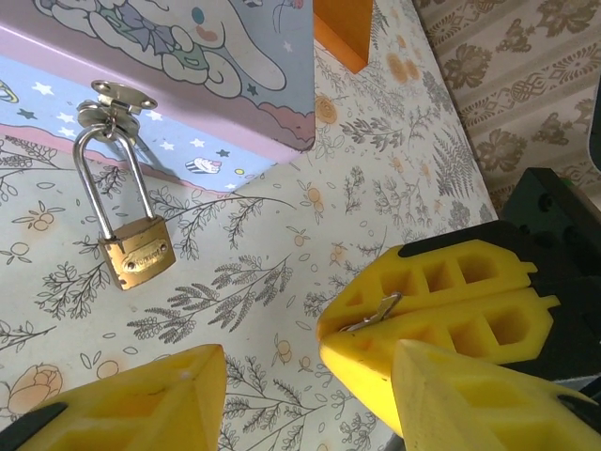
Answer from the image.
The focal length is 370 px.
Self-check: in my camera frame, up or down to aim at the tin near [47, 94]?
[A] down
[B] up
B

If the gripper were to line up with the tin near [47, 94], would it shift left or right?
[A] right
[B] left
B

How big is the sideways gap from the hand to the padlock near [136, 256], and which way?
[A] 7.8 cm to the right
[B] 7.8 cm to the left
B

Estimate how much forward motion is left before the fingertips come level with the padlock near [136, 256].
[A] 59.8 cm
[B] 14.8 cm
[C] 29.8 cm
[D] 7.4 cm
D

